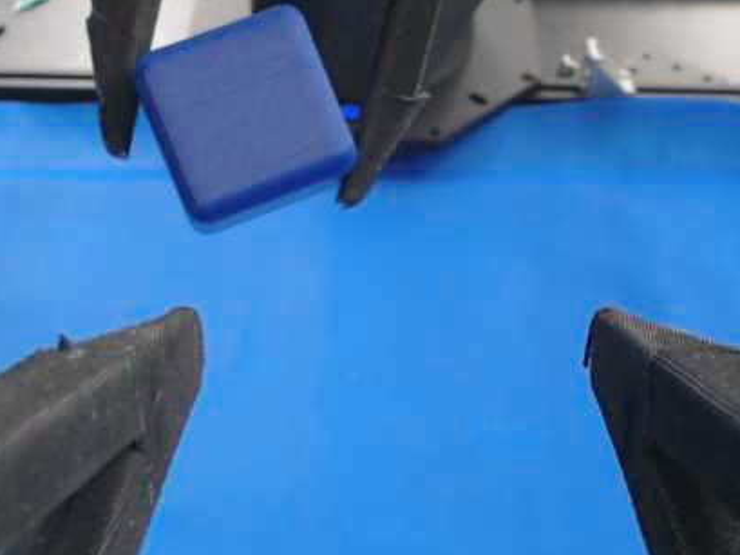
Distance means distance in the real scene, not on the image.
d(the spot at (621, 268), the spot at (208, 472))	22.7 cm
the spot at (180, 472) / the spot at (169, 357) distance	33.3 cm
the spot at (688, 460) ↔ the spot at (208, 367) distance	40.1 cm
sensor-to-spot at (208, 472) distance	47.1 cm
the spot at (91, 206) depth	58.5 cm
